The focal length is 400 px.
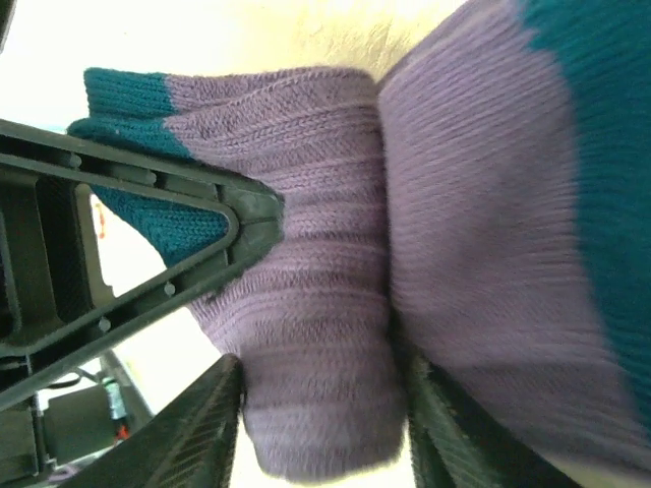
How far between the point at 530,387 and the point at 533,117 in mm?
49

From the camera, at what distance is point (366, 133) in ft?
0.284

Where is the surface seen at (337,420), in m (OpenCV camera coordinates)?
(0.003, 0.034, 0.076)

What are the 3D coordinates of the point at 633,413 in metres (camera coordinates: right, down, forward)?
(0.049, 0.027, 0.063)

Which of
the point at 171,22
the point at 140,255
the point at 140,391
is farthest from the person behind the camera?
the point at 140,391

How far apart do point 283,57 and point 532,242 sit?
0.336ft

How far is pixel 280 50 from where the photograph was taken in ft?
0.446

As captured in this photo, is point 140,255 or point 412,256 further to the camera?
point 140,255

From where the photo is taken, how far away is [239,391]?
8.7 cm

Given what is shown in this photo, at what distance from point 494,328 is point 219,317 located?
0.203ft

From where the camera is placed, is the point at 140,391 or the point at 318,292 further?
the point at 140,391

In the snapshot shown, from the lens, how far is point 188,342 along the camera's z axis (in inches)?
9.65

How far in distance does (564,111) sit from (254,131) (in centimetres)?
5.7

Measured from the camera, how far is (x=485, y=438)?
61mm

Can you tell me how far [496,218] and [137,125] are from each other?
81 mm

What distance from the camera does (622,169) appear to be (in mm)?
61

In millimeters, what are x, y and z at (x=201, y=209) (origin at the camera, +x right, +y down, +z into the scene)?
(-29, -7, 94)

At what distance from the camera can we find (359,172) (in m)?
0.086

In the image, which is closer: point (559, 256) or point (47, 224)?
point (559, 256)

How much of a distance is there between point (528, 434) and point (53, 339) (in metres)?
0.100

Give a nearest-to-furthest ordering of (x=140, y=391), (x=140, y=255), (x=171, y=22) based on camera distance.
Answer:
(x=171, y=22) < (x=140, y=255) < (x=140, y=391)

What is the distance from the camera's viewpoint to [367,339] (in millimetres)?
82

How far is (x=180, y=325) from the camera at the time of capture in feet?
0.836
